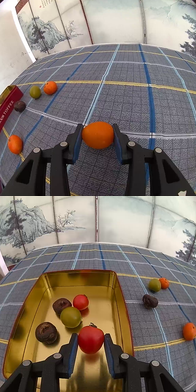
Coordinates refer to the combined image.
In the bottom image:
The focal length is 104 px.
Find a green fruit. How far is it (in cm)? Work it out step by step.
Pixel: (71, 316)
Opposite edges: (66, 307), (76, 327)
Size in the image = sqrt((76 - 66)**2 + (327 - 307)**2) = 22 px
Physical size ~ 3.7 cm
Depth = focal length * physical size / size in the image = 104 * 3.7 / 22 = 17.5 cm
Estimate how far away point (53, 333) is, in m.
0.160
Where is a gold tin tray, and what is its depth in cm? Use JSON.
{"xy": [121, 303], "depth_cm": 17.7}
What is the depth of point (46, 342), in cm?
15.4
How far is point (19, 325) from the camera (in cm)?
14.6
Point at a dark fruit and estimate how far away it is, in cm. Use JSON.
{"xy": [150, 300], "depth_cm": 19.4}
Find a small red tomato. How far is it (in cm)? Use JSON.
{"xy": [80, 302], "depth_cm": 19.3}
